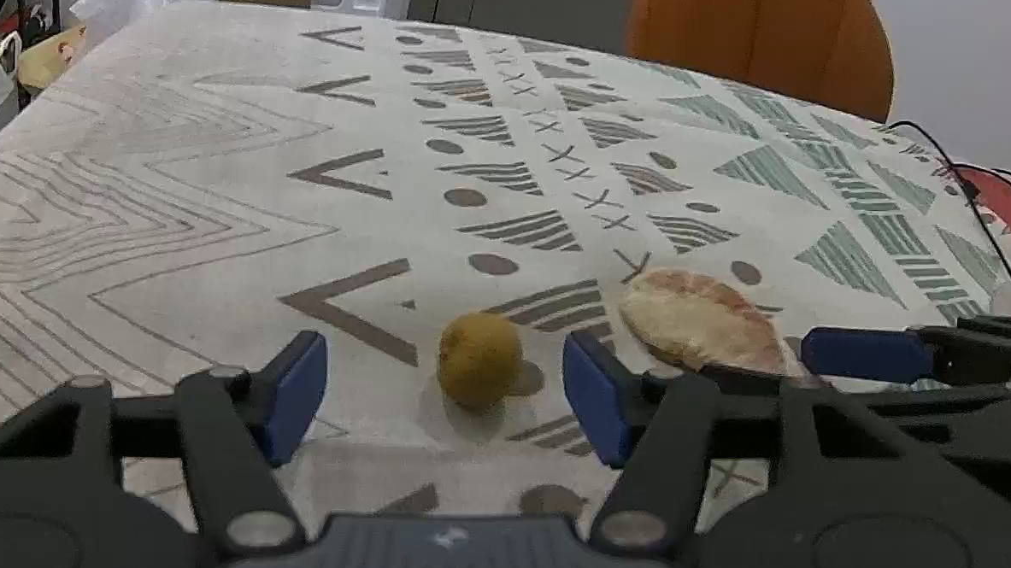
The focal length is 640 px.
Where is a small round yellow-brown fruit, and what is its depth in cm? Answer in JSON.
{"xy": [480, 345], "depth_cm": 17.6}
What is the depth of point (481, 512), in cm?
15.0
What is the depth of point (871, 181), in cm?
38.9
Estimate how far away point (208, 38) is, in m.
0.37
